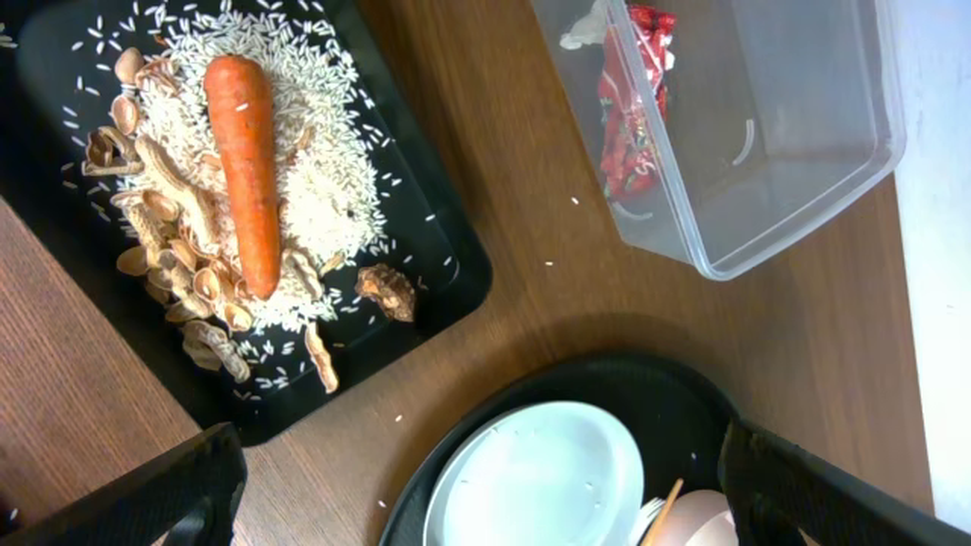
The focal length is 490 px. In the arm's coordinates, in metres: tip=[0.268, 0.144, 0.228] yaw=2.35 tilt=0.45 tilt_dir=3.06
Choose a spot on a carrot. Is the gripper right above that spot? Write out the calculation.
Carrot: pixel (237, 84)
Spot straight below the gripper: (357, 268)
Gap right in the image ~ -0.060 m
Gap up in the image ~ 0.101 m
Image right, in the arm's axes = (cos(yaw), sin(yaw)) = (cos(2.35), sin(2.35)) = (-0.703, 0.711)
Image up, in the arm's axes = (-sin(yaw), cos(yaw)) = (-0.711, -0.703)
Move = gap right * image right + gap up * image up = -0.060 * (-0.703, 0.711) + 0.101 * (-0.711, -0.703) = (-0.030, -0.114) m
Target = tip + move = (0.268, 0.144) + (-0.030, -0.114) = (0.238, 0.030) m
Distance to move = sqrt((-0.030)**2 + (-0.114)**2) = 0.118 m
Lined up (within 0.02 m)? 0.118 >= 0.02, so no
